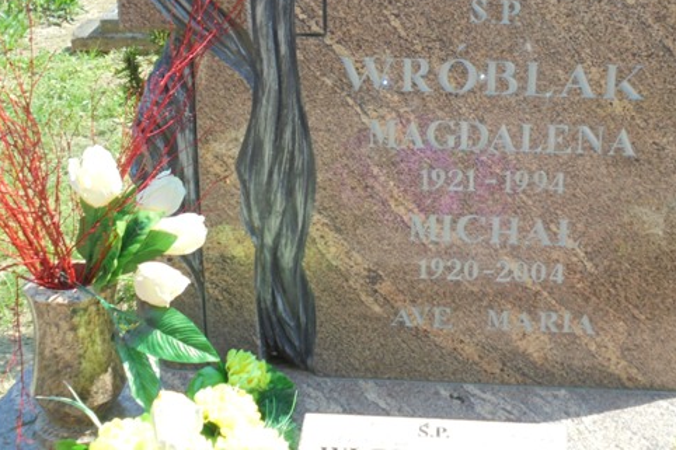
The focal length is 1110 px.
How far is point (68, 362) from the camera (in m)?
1.597
